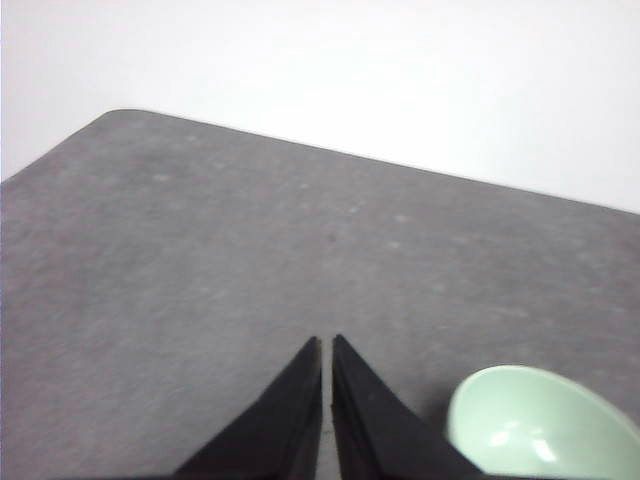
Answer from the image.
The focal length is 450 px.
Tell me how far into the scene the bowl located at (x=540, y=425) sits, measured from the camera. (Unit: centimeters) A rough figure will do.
around 32 cm
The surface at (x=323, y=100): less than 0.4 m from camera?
no
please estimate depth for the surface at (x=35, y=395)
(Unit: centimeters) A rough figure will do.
around 27 cm
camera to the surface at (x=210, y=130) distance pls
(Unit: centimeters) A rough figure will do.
around 71 cm
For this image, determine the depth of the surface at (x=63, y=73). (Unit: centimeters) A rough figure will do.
around 68 cm
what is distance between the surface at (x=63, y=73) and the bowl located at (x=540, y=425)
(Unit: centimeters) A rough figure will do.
around 75 cm
